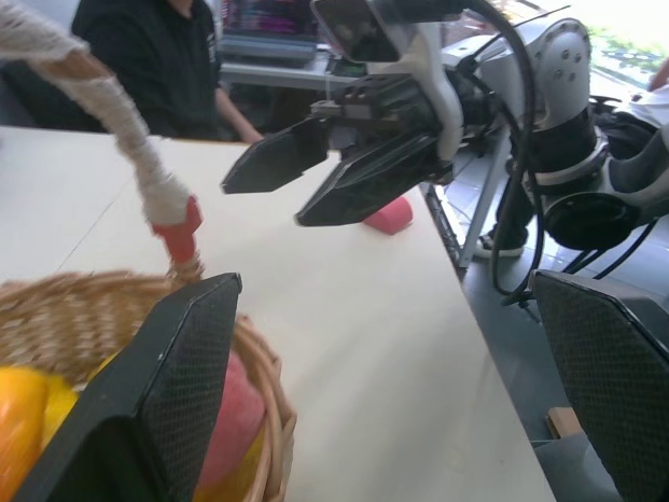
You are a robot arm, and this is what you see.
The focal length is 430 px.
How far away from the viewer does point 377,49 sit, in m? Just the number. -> 0.206
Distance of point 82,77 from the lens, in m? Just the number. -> 0.156
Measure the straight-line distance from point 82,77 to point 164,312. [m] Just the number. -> 0.128
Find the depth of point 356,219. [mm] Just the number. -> 191
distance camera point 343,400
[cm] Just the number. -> 30.9
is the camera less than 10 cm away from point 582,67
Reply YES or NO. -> NO
